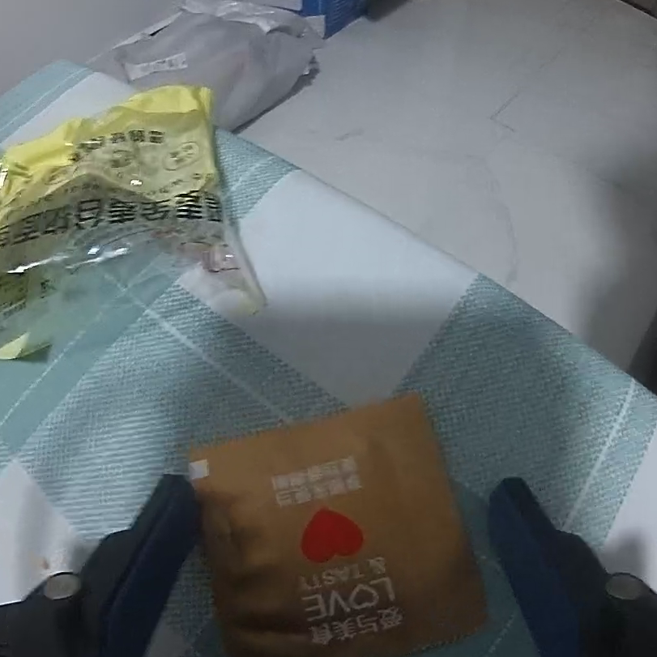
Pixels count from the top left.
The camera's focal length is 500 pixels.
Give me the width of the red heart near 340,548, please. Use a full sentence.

The red heart near 340,548 has a width of 1.4 cm.

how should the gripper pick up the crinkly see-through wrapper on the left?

Pinch a raised fold of the plastic gently and lift slowly, since it's thin and floppy.

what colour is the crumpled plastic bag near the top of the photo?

The bag is grey.

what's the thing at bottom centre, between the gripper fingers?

a flat brown packet with printed text

